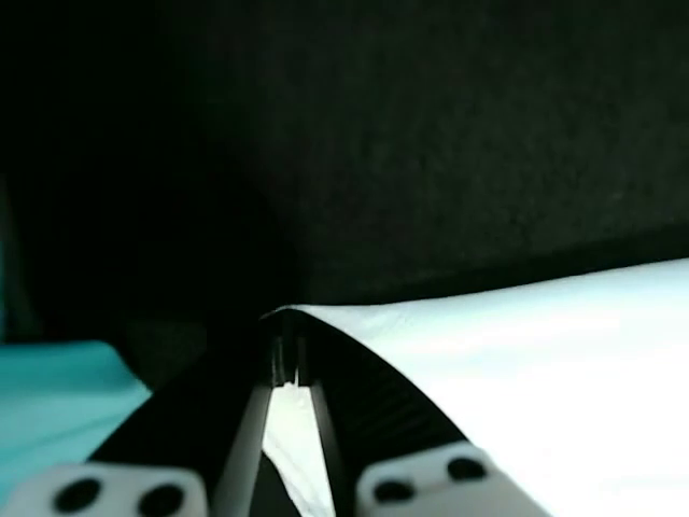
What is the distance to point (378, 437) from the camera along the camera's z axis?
88 millimetres

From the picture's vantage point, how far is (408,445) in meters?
0.086

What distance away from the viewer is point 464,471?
81 millimetres

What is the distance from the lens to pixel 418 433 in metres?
0.089

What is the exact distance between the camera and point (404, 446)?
0.280 feet

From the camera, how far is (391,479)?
0.251 feet

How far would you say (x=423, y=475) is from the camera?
7.6 centimetres

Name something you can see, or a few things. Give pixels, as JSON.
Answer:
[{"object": "white shirt", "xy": [539, 367]}]

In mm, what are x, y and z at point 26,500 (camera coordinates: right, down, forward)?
(-44, 34, 68)

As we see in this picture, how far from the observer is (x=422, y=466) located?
7.9 cm
